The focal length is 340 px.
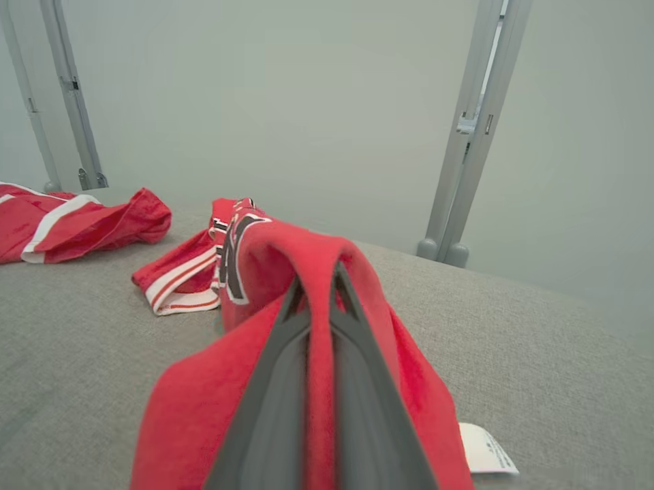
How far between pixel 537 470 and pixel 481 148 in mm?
518

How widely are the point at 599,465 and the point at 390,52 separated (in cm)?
58.2

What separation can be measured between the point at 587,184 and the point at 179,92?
2.603ft

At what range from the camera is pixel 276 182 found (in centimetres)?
74.1

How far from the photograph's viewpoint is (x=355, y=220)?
0.73 meters

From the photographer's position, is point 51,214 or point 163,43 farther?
point 163,43

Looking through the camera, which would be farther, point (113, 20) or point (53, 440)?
point (113, 20)

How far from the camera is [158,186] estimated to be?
2.805 ft

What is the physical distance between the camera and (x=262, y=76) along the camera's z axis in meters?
0.64

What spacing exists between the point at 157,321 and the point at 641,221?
2.366 ft

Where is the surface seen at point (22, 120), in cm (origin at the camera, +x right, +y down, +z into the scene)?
(-67.8, -28.0, 68.8)

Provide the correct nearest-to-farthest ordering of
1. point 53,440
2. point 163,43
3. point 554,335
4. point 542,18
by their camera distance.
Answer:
point 53,440 < point 554,335 < point 542,18 < point 163,43

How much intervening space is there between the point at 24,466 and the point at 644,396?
16.56 inches

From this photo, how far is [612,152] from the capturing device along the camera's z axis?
52.5cm

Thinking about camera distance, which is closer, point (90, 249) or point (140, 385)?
point (140, 385)

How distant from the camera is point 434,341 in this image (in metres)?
0.28

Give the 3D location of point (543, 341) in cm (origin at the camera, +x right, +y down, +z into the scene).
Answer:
(18.8, 8.5, 30.0)

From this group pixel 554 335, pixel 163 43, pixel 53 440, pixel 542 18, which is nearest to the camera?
pixel 53 440

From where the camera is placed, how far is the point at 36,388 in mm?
214

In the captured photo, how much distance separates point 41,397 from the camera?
209 mm

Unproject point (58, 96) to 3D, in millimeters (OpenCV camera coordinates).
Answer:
(-646, -360, 753)

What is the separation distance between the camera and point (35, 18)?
679 mm

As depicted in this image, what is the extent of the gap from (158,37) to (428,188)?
2.051ft
